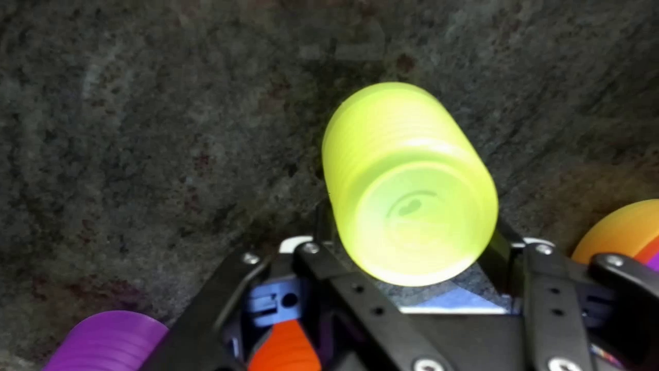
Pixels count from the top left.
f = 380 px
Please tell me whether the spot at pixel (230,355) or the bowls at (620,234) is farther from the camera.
the bowls at (620,234)
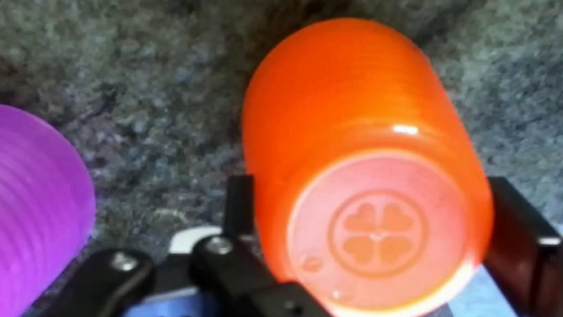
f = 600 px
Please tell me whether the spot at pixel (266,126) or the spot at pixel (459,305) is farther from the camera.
the spot at pixel (459,305)
